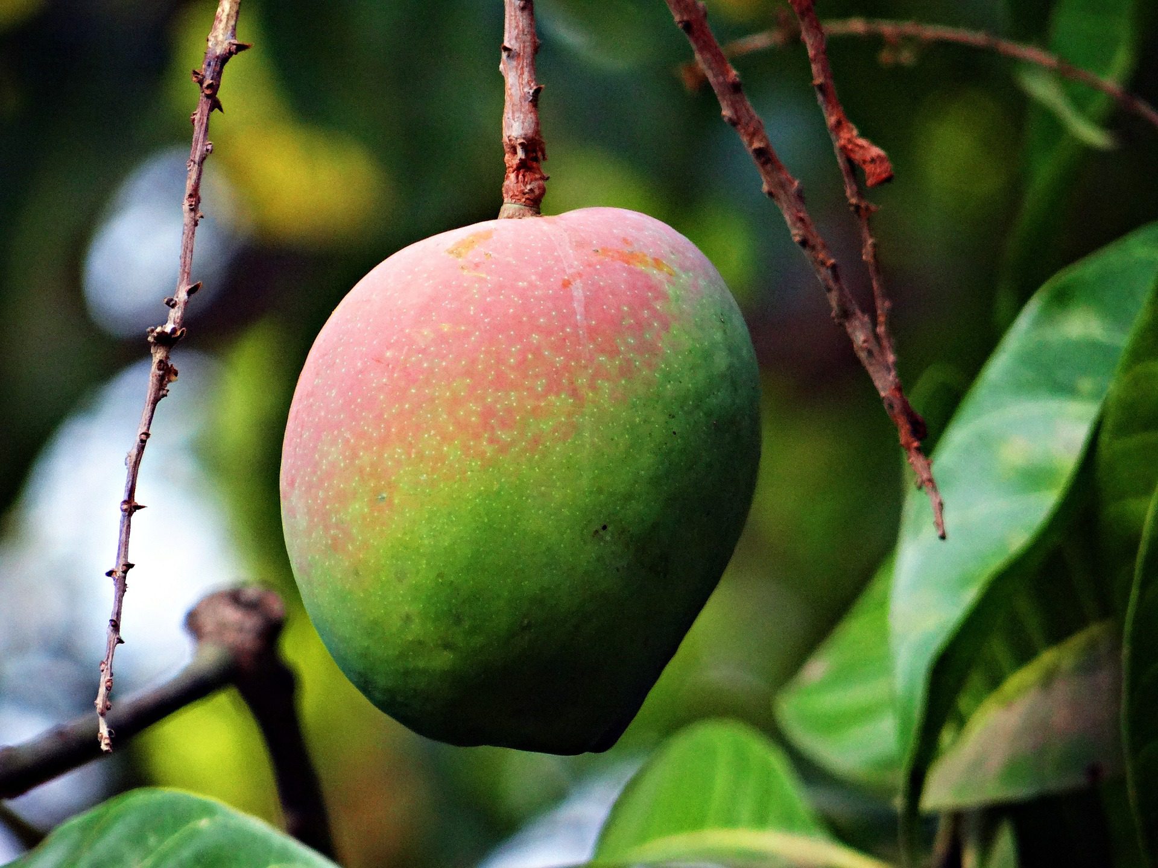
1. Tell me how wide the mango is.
About 8.4 centimetres
